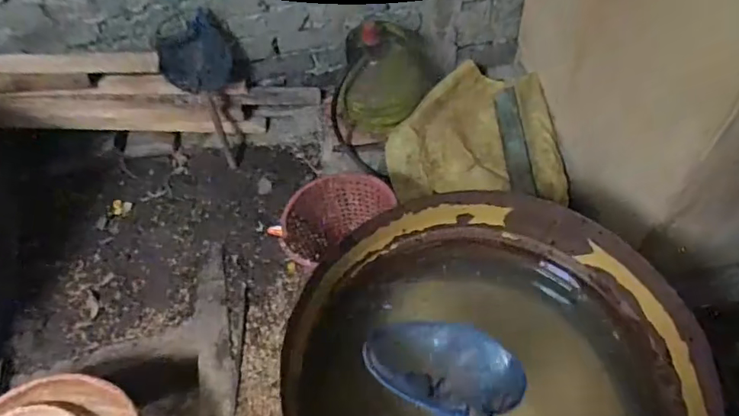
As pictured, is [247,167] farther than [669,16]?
Yes

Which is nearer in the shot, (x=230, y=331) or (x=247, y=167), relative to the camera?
(x=230, y=331)

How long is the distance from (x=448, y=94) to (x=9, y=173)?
4.901ft

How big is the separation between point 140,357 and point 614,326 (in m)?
1.21

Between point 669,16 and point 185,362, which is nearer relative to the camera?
point 669,16

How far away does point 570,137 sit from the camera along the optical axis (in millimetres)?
1520

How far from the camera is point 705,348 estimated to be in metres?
0.70

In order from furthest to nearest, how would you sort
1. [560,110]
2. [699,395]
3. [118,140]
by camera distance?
[118,140]
[560,110]
[699,395]

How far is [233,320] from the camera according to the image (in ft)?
4.65

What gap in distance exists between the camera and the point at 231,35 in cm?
153.8

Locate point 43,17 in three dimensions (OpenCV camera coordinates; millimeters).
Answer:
(-911, -534, 1429)

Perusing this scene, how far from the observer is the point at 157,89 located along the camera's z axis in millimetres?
1652

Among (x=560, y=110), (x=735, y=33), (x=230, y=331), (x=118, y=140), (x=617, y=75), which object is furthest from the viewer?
(x=118, y=140)

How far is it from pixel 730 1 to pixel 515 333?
700 millimetres

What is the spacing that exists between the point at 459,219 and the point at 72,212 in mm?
1356

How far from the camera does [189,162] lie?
5.645 feet

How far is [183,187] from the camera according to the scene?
1681mm

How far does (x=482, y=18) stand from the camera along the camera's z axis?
5.400 ft

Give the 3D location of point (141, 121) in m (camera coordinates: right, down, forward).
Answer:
(-0.759, -0.287, 1.699)

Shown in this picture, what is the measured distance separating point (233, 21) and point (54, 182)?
33.56 inches

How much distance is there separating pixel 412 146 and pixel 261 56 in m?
0.56

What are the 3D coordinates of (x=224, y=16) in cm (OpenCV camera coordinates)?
(-42.4, -56.1, 149.2)

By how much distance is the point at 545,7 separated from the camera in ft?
5.05
